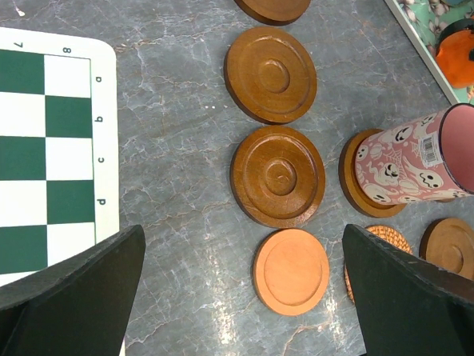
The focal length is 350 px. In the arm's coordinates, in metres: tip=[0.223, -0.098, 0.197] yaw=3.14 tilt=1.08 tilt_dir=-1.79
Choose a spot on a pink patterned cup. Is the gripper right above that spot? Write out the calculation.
Pink patterned cup: pixel (432, 160)
Where the gripper would land: (168, 240)
Gap right in the image ~ 0.210 m
Gap up in the image ~ 0.069 m
Image right, in the arm's axes = (cos(yaw), sin(yaw)) = (cos(3.14), sin(3.14)) = (-1.000, 0.002)
Image up, in the arm's axes = (-sin(yaw), cos(yaw)) = (-0.002, -1.000)
Move = gap right * image right + gap up * image up = 0.210 * (-1.000, 0.002) + 0.069 * (-0.002, -1.000) = (-0.210, -0.069) m
Goal = tip + move = (0.223, -0.098) + (-0.210, -0.069) = (0.013, -0.167) m
Length of the move = sqrt((-0.210)**2 + (-0.069)**2) = 0.221 m
Lined up (within 0.02 m)? 0.221 >= 0.02, so no
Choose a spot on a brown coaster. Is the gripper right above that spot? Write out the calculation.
Brown coaster: pixel (268, 69)
Where the gripper would land: (168, 240)
Gap right in the image ~ 0.101 m
Gap up in the image ~ 0.186 m
Image right, in the arm's axes = (cos(yaw), sin(yaw)) = (cos(3.14), sin(3.14)) = (-1.000, 0.002)
Image up, in the arm's axes = (-sin(yaw), cos(yaw)) = (-0.002, -1.000)
Move = gap right * image right + gap up * image up = 0.101 * (-1.000, 0.002) + 0.186 * (-0.002, -1.000) = (-0.101, -0.186) m
Goal = tip + move = (0.223, -0.098) + (-0.101, -0.186) = (0.122, -0.284) m
Length of the move = sqrt((-0.101)**2 + (-0.186)**2) = 0.212 m
Lined up (within 0.02 m)? 0.212 >= 0.02, so no
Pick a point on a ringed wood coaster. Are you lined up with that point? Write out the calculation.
Ringed wood coaster: pixel (290, 262)
Where the gripper would land: (168, 240)
Gap right in the image ~ 0.127 m
Gap up in the image ~ -0.023 m
Image right, in the arm's axes = (cos(yaw), sin(yaw)) = (cos(3.14), sin(3.14)) = (-1.000, 0.002)
Image up, in the arm's axes = (-sin(yaw), cos(yaw)) = (-0.002, -1.000)
Move = gap right * image right + gap up * image up = 0.127 * (-1.000, 0.002) + (-0.023) * (-0.002, -1.000) = (-0.127, 0.023) m
Goal = tip + move = (0.223, -0.098) + (-0.127, 0.023) = (0.096, -0.075) m
Length of the move = sqrt((-0.127)**2 + 0.023**2) = 0.129 m
Lined up (within 0.02 m)? 0.129 >= 0.02, so no
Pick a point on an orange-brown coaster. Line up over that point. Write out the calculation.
Orange-brown coaster: pixel (450, 244)
Where the gripper would land: (168, 240)
Gap right in the image ~ 0.369 m
Gap up in the image ~ -0.004 m
Image right, in the arm's axes = (cos(yaw), sin(yaw)) = (cos(3.14), sin(3.14)) = (-1.000, 0.002)
Image up, in the arm's axes = (-sin(yaw), cos(yaw)) = (-0.002, -1.000)
Move = gap right * image right + gap up * image up = 0.369 * (-1.000, 0.002) + (-0.004) * (-0.002, -1.000) = (-0.369, 0.005) m
Goal = tip + move = (0.223, -0.098) + (-0.369, 0.005) = (-0.146, -0.093) m
Length of the move = sqrt((-0.369)**2 + 0.005**2) = 0.369 m
Lined up already (within 0.02 m)? 0.369 >= 0.02, so no
